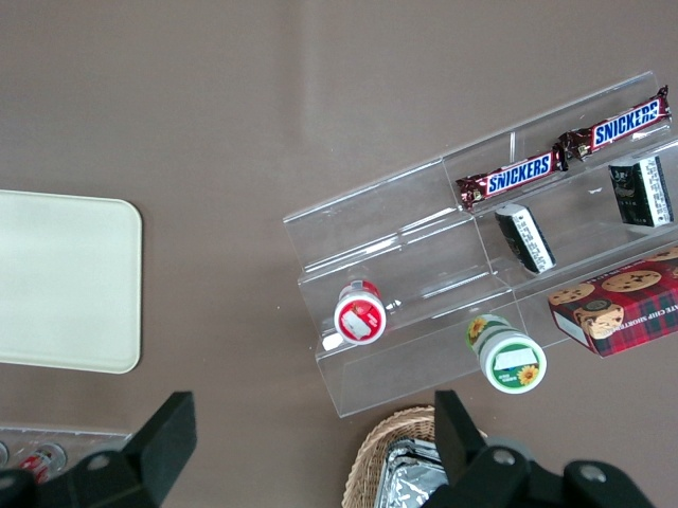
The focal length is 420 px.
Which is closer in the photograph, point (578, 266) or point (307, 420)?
point (578, 266)

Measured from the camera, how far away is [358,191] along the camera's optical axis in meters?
0.57

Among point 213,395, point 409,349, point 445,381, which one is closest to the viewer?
point 445,381

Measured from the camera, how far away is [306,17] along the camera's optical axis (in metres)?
0.54

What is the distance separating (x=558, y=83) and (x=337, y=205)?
1.072 feet

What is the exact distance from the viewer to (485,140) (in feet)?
1.82

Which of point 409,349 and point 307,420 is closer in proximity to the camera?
point 409,349

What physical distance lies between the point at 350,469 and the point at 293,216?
1.271ft

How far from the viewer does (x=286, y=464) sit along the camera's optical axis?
637mm

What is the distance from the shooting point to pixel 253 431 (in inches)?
24.85

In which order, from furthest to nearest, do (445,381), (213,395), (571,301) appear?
(213,395) > (445,381) > (571,301)

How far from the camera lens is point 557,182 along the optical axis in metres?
0.54

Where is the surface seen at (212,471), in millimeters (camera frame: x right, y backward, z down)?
(-203, -645, 337)

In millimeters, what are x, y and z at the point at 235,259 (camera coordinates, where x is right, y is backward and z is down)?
(-155, -594, 13)

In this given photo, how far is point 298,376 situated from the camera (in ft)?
2.02

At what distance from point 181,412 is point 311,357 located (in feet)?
1.62

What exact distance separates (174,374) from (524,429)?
1.705ft

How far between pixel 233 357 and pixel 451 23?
541mm

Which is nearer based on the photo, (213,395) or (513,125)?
(513,125)

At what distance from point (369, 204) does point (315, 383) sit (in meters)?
0.27

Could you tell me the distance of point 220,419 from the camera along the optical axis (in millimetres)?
630

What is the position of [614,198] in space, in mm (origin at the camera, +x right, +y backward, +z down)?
(346, -544, -67)

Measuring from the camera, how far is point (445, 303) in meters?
0.58
